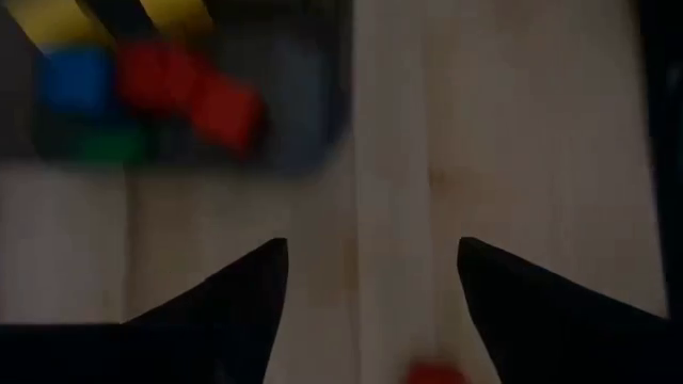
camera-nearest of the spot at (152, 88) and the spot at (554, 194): The spot at (152, 88)
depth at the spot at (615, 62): 0.233 m
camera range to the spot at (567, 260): 0.215 m
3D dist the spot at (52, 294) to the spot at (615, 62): 0.383 m
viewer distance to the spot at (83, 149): 0.199 m
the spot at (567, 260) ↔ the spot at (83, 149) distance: 0.300 m
